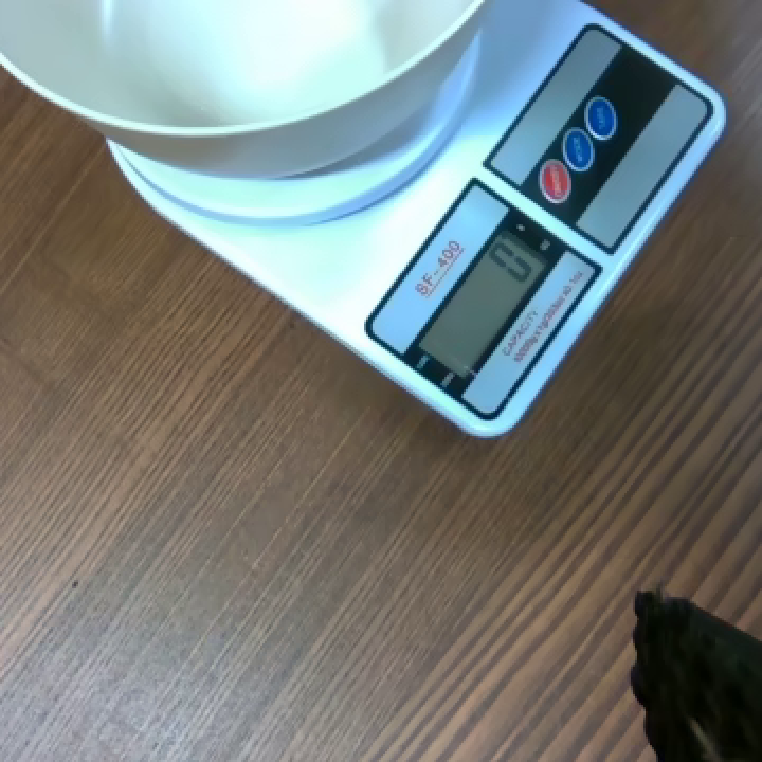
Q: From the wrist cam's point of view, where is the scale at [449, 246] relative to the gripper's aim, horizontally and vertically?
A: You'd go 0.043 metres to the right and 0.009 metres up.
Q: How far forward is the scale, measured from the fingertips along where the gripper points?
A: 0.166 metres forward.
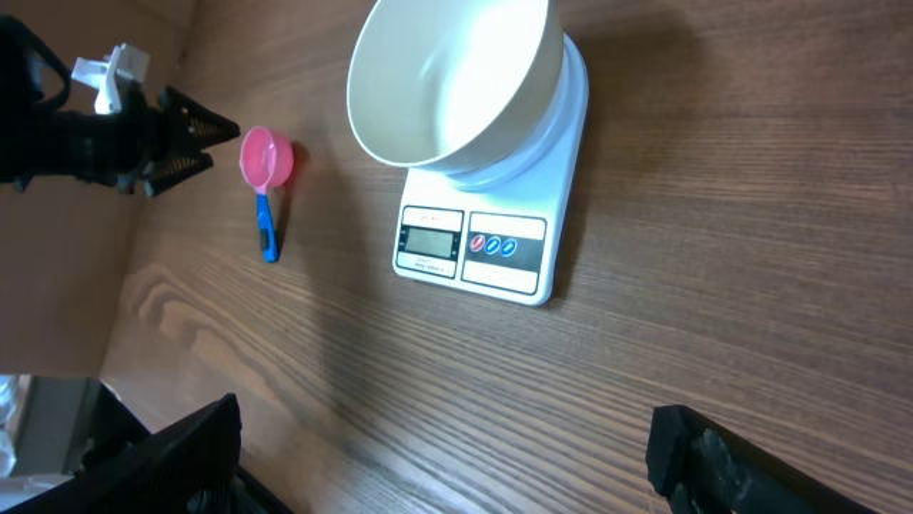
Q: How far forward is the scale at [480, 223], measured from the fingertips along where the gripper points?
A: 0.265 metres forward.
